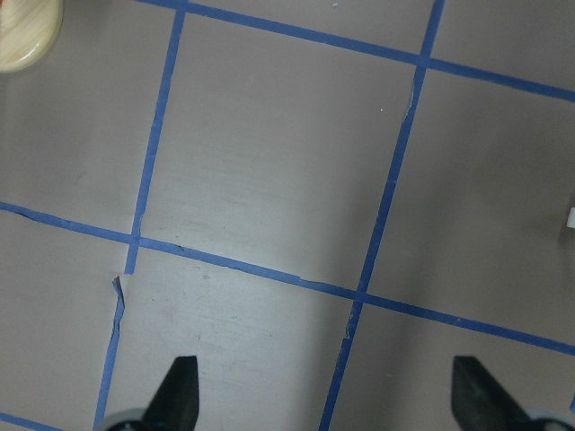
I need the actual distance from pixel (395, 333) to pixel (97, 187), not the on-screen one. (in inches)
approximately 13.6 inches
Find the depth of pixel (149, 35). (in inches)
approximately 16.3 inches
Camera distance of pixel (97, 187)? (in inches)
approximately 17.1 inches
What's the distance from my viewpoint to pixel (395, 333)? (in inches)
approximately 16.9 inches
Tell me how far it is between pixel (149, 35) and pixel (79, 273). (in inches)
approximately 10.2 inches
